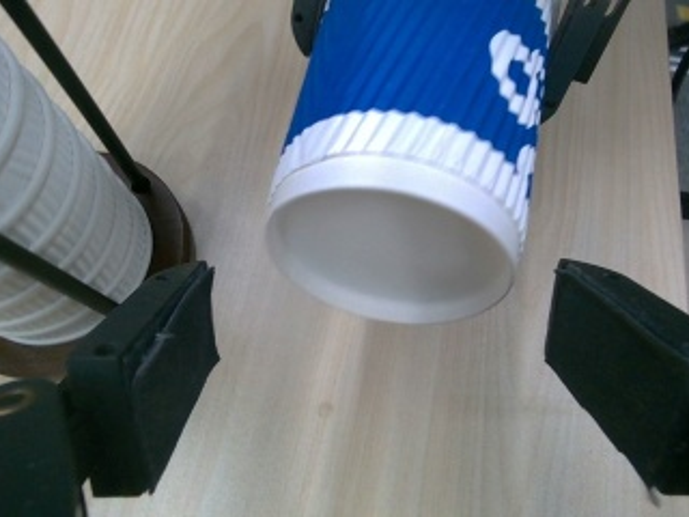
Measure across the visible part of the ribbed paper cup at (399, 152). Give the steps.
Physical span: about 5.3 cm
Opposite edges: (287, 140), (533, 168)
Span in the image = sqrt((533 - 287)^2 + (168 - 140)^2) = 248 px
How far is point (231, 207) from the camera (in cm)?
22.8
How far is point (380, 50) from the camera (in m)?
0.095
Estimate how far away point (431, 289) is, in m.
0.111
